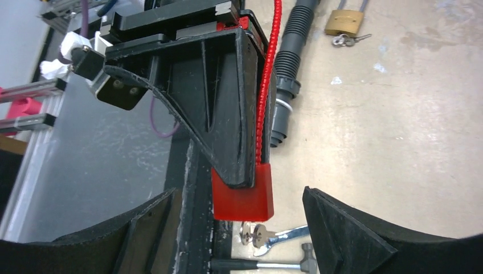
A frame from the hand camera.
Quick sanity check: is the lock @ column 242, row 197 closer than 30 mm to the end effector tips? Yes
